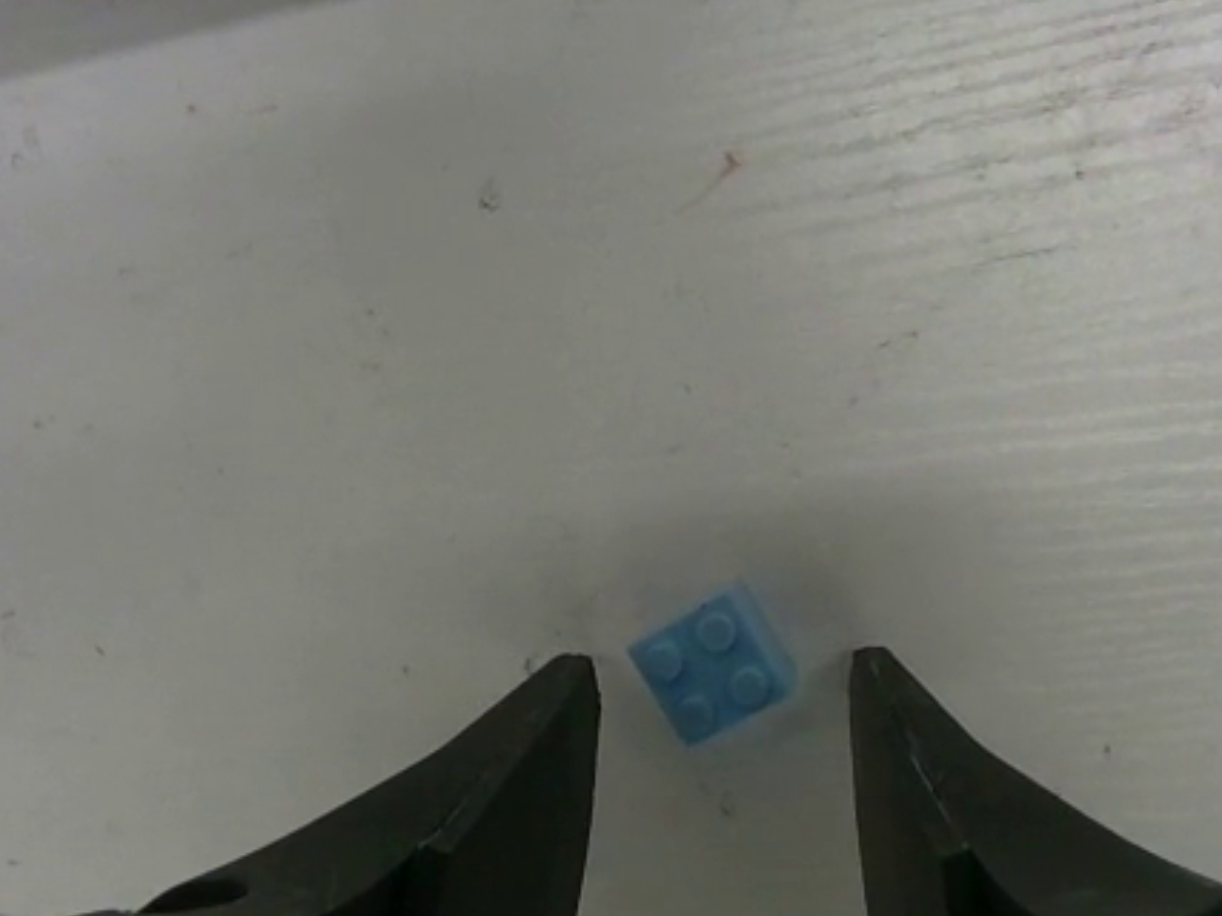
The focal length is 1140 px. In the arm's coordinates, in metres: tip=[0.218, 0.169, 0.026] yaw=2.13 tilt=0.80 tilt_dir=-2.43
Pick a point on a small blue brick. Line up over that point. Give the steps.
Small blue brick: pixel (714, 665)
Spot straight below the gripper: (721, 675)
Error right in the picture ≈ 0.000 m
Error up in the picture ≈ 0.001 m
Picture right, in the arm's axes = (cos(yaw), sin(yaw)) = (cos(2.13), sin(2.13)) = (-0.531, 0.848)
Picture up, in the arm's axes = (-sin(yaw), cos(yaw)) = (-0.848, -0.531)
Move = error right × picture right + error up × picture up = 0.000 × (-0.531, 0.848) + 0.001 × (-0.848, -0.531) = (-0.001, -0.001) m
Target = tip + move = (0.218, 0.169) + (-0.001, -0.001) = (0.217, 0.168) m
Distance to move = √((-0.001)² + (-0.001)²) = 0.001 m
Already lined up (within 0.02 m)? 0.001 < 0.02, so yes
